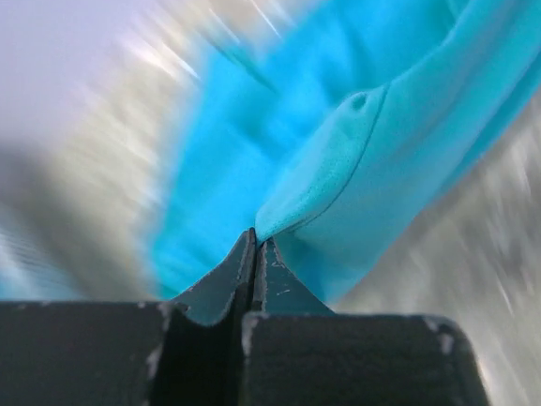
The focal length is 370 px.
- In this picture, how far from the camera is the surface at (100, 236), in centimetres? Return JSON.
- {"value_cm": 41.6}
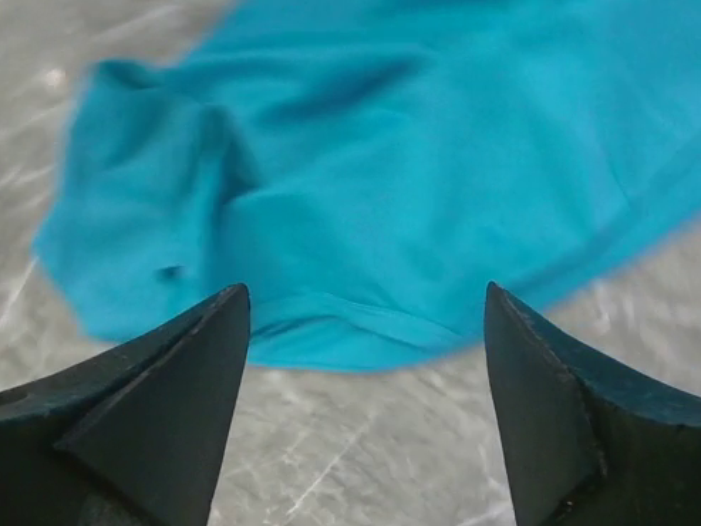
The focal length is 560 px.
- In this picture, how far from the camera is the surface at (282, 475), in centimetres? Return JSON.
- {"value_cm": 32.4}
